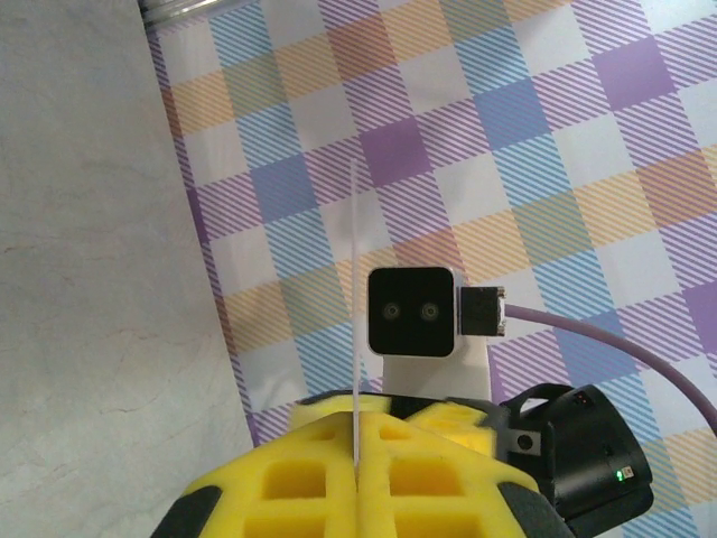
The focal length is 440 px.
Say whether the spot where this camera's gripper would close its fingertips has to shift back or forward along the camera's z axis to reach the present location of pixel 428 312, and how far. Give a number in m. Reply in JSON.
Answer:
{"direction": "forward", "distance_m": 0.107}

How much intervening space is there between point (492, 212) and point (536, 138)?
0.124 m

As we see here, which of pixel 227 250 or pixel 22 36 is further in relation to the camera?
pixel 227 250

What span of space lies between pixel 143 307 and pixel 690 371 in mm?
671

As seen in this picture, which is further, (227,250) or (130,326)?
(227,250)

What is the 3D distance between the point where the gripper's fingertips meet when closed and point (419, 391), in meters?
0.118

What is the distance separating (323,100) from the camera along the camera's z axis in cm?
67.1

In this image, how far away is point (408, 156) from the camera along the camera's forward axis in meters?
0.646

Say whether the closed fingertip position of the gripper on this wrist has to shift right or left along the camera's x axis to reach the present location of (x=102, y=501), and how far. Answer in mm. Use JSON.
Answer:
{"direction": "left", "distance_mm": 175}

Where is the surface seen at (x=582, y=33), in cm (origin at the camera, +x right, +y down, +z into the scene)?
(33.3, -34.4, 63.1)

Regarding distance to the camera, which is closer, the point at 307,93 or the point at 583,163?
the point at 583,163

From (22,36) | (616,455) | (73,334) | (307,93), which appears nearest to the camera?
(616,455)

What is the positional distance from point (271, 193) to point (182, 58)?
27.7 cm

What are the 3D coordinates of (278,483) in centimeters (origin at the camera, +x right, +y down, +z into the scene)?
(-1.2, 3.5, 7.1)

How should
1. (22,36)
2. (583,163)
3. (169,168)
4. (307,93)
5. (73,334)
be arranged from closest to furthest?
(73,334), (22,36), (169,168), (583,163), (307,93)

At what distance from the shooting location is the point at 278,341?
642mm

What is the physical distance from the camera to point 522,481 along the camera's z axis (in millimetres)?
64

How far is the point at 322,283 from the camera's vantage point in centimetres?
64.3

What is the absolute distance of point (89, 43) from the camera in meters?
0.465

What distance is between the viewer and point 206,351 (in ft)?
1.725

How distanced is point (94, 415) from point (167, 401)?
0.097 m

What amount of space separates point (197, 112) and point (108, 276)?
0.404 m

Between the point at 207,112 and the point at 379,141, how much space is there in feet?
0.911

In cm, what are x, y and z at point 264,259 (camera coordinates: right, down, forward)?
(-13.0, -1.6, 65.7)

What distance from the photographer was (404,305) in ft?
0.669

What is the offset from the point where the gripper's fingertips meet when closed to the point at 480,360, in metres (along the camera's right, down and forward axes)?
(0.057, 0.005, 0.106)

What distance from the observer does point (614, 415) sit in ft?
0.738
